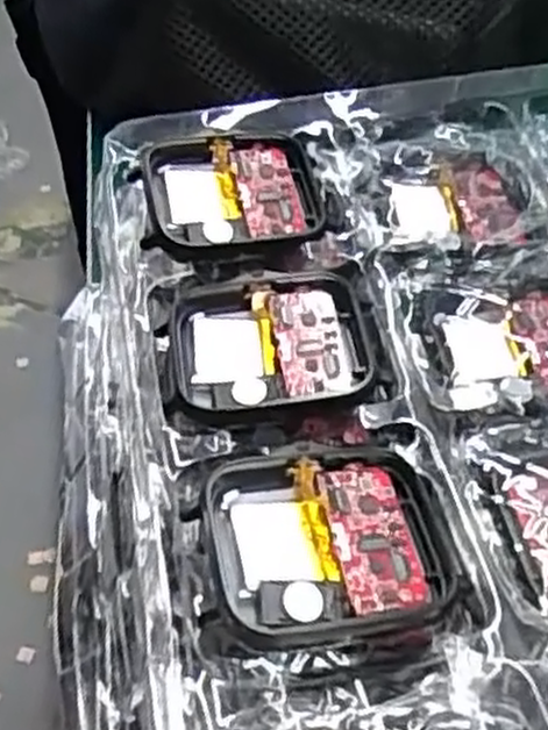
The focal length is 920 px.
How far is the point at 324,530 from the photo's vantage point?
179 millimetres

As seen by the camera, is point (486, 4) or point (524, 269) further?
point (486, 4)

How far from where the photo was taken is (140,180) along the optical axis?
0.235 m

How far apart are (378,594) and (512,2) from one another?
0.305m

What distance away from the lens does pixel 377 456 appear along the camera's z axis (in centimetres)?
18.7

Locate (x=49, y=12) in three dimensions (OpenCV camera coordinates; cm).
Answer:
(-10.8, -17.0, 43.2)

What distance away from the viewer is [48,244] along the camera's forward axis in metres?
1.343

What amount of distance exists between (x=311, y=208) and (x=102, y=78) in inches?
8.21

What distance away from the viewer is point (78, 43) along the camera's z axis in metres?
0.420

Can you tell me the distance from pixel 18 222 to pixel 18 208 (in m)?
0.036

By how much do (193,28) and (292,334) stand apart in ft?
0.696

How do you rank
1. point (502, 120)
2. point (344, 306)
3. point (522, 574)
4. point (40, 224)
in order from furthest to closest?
point (40, 224) → point (502, 120) → point (344, 306) → point (522, 574)

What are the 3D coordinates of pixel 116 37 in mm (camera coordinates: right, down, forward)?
(-69, -143, 394)

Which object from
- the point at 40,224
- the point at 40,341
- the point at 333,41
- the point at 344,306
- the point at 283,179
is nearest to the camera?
the point at 344,306

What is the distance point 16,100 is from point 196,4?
117.5cm

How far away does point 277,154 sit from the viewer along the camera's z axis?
24.2 cm

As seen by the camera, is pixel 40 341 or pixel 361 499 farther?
pixel 40 341

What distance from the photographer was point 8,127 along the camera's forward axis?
4.864 feet

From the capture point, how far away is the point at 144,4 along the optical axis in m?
0.377

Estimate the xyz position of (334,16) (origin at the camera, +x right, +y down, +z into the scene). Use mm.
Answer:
(25, -144, 372)

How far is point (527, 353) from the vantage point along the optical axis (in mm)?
215

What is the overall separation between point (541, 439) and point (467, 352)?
2.9 centimetres

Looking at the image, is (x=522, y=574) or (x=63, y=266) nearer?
(x=522, y=574)
